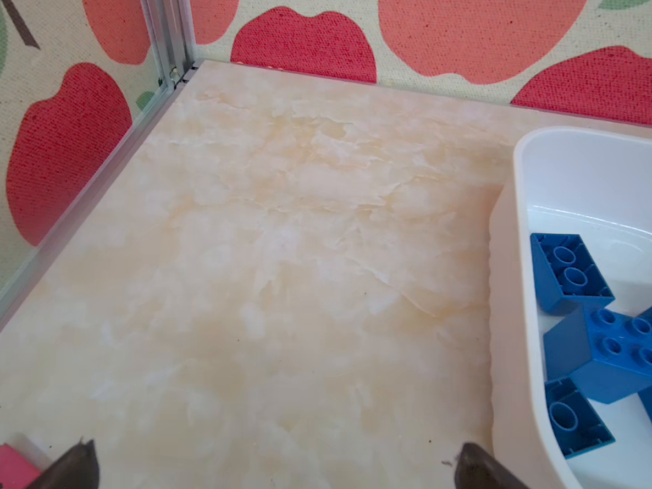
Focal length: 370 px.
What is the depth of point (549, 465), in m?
0.138
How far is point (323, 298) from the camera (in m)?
0.253
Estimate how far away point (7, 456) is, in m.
0.188
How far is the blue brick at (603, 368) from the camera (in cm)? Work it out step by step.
Physical size ≈ 5.3 cm
Edges: (598, 308), (607, 403)
Size in the image = √((607 − 598)² + (403 − 308)²) = 95 px
Distance = focal length × physical size / size in the image = 370 × 5.3 / 95 = 20.6 cm
